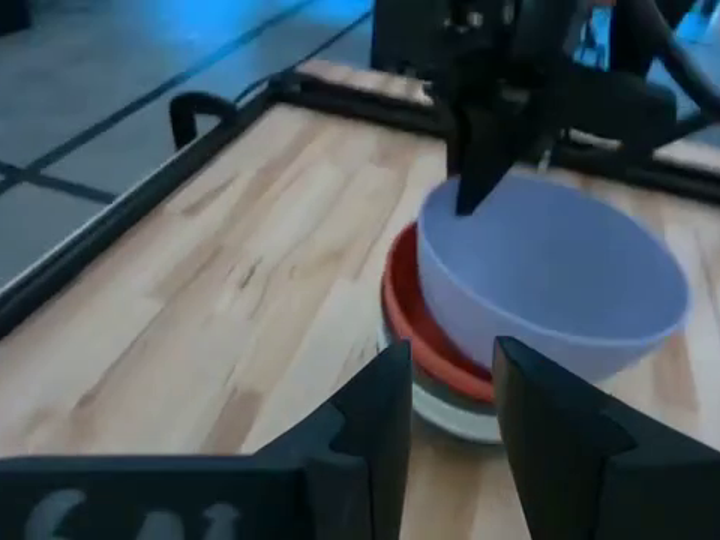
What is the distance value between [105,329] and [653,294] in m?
0.423

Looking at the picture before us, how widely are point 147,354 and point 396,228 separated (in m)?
0.285

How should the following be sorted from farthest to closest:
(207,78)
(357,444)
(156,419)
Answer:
(207,78) > (156,419) > (357,444)

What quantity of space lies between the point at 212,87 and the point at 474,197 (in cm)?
274.9

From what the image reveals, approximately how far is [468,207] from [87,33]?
3633mm

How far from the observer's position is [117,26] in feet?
10.736

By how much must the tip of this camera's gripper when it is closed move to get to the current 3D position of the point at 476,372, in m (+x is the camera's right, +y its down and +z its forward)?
(0.041, 0.034, 0.142)

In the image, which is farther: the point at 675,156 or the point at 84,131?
the point at 84,131

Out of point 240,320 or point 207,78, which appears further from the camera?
point 207,78

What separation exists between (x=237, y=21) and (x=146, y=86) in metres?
1.152

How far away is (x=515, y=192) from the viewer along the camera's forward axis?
306mm

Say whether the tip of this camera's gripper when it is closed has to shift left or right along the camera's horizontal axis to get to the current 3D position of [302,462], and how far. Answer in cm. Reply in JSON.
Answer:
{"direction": "left", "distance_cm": 2.4}

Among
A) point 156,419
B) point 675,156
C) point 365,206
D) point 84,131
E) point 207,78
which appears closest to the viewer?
point 156,419

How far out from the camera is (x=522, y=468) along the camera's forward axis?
0.276 feet

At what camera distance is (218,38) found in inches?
127.38

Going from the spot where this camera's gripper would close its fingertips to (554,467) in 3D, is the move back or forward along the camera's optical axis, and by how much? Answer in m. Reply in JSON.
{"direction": "back", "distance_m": 0.038}

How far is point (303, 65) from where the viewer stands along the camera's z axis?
0.872m

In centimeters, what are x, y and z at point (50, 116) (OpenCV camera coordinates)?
(-143.3, -71.4, 238.6)

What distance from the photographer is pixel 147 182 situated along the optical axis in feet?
1.876

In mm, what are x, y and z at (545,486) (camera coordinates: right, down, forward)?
(29, 34, 74)

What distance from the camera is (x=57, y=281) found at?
46.3cm

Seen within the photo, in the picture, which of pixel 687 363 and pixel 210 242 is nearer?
pixel 687 363

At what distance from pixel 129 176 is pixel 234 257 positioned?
1784mm

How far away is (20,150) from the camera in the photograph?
2.157m

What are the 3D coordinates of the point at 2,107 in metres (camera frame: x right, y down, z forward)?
(-1.660, -0.759, 2.415)

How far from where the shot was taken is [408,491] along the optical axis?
34.3cm

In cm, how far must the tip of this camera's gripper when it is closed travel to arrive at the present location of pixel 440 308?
13.8
